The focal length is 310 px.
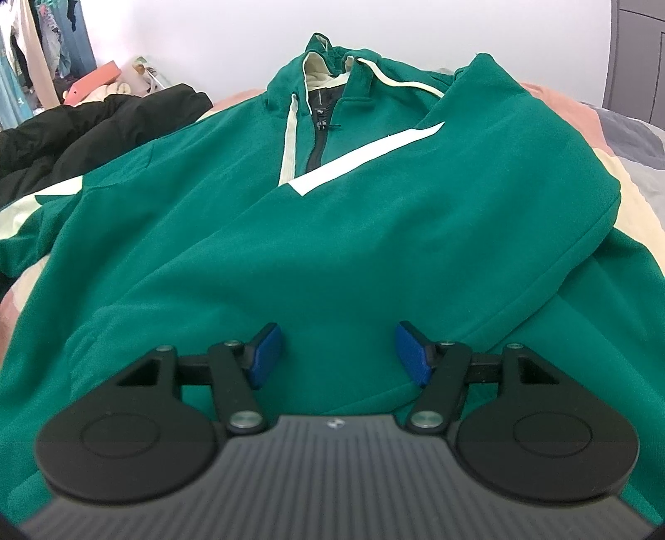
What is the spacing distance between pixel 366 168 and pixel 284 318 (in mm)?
146

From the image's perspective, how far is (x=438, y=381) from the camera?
74 millimetres

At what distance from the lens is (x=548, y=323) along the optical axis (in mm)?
127

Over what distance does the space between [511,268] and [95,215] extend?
1.217 feet

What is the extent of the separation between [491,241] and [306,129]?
0.29 m

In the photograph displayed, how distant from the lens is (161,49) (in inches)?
49.49

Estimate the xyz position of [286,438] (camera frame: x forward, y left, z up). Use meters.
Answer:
(0.054, 0.010, -0.037)

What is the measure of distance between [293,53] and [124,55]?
1.16 meters

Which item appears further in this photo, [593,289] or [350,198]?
[350,198]

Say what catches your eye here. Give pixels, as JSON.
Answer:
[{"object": "green hoodie", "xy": [333, 233]}]

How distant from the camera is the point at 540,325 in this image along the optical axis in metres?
0.13

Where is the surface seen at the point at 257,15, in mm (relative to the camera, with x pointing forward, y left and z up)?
(1115, 389, 1174)

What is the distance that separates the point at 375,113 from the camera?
350mm

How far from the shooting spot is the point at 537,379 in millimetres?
70

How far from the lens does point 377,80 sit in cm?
35.4

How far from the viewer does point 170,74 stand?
137.9cm

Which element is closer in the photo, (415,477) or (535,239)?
(415,477)

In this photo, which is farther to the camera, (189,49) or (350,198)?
(189,49)
